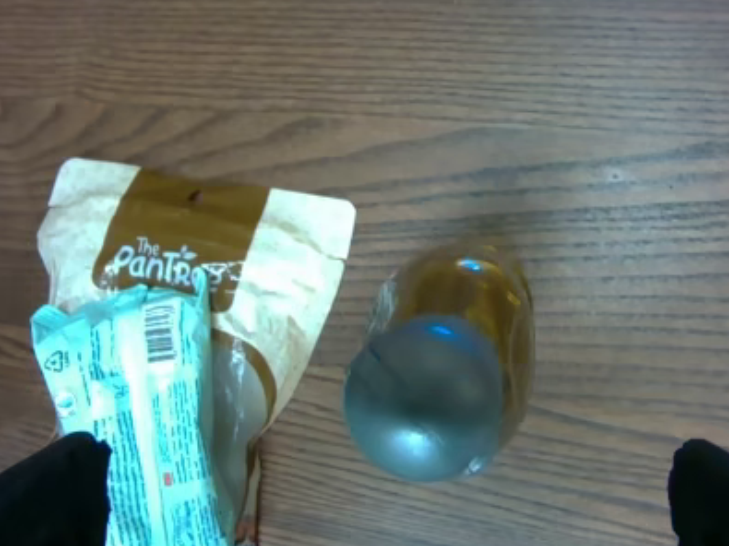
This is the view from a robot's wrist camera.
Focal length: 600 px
Distance of pixel (281, 537) from the lens? In cm, please. Return JSON.
=> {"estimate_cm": 29.7}
Give me the depth of pixel (349, 327). In cm, please. Return JSON.
=> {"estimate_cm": 28.7}
What distance separates pixel (13, 321) from the camera? In cm, please. Return JSON.
=> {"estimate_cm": 33.7}
How far away does pixel (632, 342) sit from the point where this was shot? In cm, please. Return JSON.
=> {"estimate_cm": 25.2}
How far is pixel (119, 91) from where the picture was taken? In cm, please. Return JSON.
=> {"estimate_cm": 31.8}
